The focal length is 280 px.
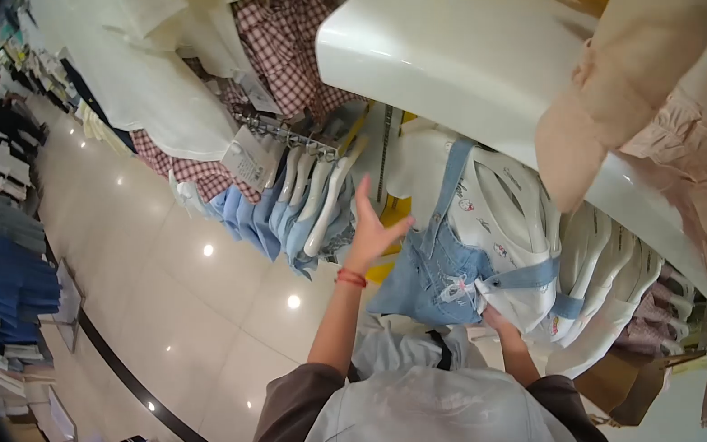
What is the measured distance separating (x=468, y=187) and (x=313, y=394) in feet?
1.137

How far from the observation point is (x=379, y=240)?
0.413 metres

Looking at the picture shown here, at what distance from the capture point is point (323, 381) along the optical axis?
31.9cm

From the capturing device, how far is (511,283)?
1.199 ft

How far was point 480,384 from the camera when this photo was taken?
0.251 metres

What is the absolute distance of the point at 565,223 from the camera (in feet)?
1.024

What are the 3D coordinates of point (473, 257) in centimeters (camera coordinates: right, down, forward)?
(19.8, 6.1, 42.7)

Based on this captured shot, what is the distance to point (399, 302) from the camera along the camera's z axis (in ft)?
2.273

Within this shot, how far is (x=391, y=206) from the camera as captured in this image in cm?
129.4

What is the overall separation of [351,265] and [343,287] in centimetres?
3.6

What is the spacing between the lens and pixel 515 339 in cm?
40.4

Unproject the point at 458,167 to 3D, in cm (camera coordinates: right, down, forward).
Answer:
(14.5, -7.5, 36.2)

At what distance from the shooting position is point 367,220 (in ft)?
1.387

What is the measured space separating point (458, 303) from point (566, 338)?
222 mm

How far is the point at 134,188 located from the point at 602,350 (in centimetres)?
266.6

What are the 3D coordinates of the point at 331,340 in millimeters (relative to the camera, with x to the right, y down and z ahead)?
(-35, 178, 386)
